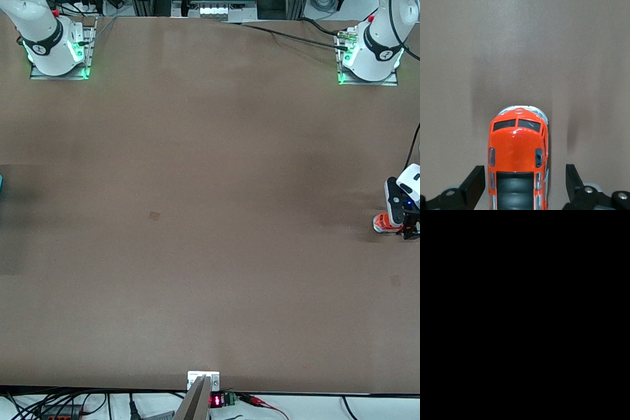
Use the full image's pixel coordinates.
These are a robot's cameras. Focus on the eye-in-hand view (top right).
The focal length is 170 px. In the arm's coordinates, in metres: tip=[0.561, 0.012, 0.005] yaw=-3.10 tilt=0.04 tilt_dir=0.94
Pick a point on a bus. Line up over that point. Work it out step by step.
Bus: at (517, 151)
Going straight down, the gripper lands at: (525, 171)
Error right in the image ≈ -0.002 m
Error up in the image ≈ 0.035 m
Image right, in the arm's axes = (cos(yaw), sin(yaw)) = (cos(-3.10), sin(-3.10)) = (-0.999, -0.042)
Image up, in the arm's axes = (-sin(yaw), cos(yaw)) = (0.042, -0.999)
Move = error right × image right + error up × image up = -0.002 × (-0.999, -0.042) + 0.035 × (0.042, -0.999) = (0.003, -0.035) m
New position = tip + move = (0.561, 0.012) + (0.003, -0.035) = (0.564, -0.023) m
Length of the move = √(0.003² + (-0.035)²) = 0.035 m
Lined up already (within 0.02 m)? 0.035 ≥ 0.02, so no
